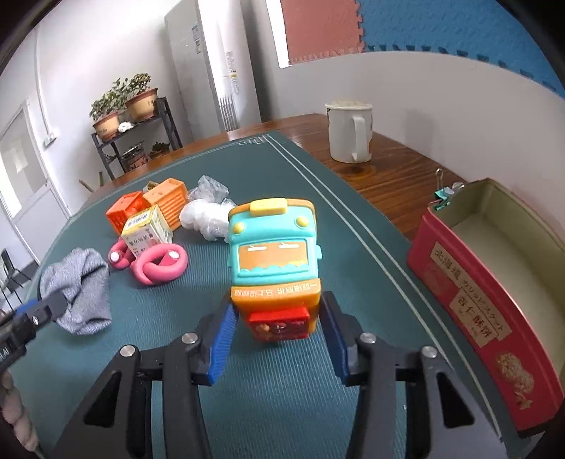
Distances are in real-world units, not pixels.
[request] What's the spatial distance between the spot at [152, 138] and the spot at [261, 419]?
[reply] approx 1915 mm
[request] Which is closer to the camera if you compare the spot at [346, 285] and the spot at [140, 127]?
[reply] Going with the spot at [346, 285].
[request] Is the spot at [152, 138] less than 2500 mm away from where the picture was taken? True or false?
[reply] True.
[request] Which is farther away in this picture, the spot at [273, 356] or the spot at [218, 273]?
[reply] The spot at [218, 273] is the farther one.
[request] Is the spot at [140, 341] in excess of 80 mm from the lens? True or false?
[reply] True.
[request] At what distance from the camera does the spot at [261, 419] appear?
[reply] 105 mm.
